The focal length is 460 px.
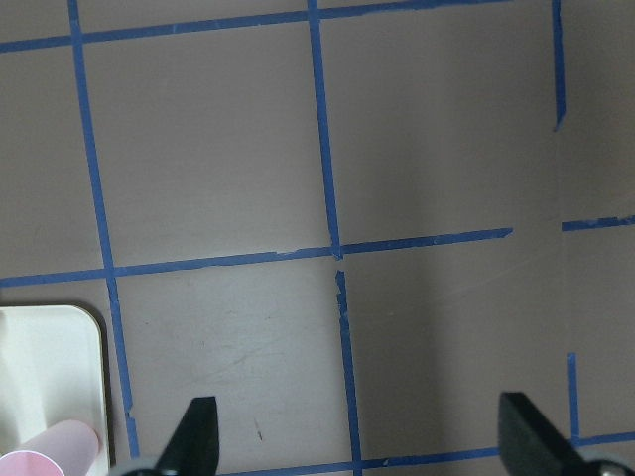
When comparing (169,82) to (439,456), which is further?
(439,456)

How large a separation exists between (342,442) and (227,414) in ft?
0.426

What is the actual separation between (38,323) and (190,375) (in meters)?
0.170

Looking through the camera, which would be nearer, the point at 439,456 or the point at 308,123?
the point at 308,123

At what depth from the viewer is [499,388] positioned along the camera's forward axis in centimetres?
50.0

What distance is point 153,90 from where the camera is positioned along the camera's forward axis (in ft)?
1.537

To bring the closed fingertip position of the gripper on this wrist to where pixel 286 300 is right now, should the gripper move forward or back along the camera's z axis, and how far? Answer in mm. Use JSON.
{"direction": "forward", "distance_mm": 330}

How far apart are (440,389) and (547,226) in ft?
0.682

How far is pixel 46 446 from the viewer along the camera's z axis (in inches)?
17.00

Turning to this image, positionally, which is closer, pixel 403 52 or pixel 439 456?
pixel 403 52

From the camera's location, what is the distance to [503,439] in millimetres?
142

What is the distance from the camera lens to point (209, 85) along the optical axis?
18.45 inches

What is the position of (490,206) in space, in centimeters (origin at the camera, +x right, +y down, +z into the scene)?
(17.8, -3.5, 48.2)

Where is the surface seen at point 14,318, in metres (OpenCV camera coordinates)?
(-0.324, 0.084, 0.486)

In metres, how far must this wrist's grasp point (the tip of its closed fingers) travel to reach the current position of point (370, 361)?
0.347

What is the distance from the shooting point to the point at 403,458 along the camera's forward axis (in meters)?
0.506

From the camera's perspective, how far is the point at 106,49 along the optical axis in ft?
1.523

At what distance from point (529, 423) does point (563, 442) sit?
0.035 feet

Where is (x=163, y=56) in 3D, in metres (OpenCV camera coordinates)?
(-0.159, -0.186, 0.465)

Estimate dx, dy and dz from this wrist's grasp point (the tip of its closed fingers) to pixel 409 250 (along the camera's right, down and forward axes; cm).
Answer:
(8.2, -4.6, 32.5)

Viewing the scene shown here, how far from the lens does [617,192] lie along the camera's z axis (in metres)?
0.482

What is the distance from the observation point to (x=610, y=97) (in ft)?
1.551

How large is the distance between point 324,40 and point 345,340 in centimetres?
31.3

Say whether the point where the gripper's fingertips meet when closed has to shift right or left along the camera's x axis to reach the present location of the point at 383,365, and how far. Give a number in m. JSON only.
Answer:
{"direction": "right", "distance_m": 0.056}

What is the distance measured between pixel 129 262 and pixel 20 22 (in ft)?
0.868
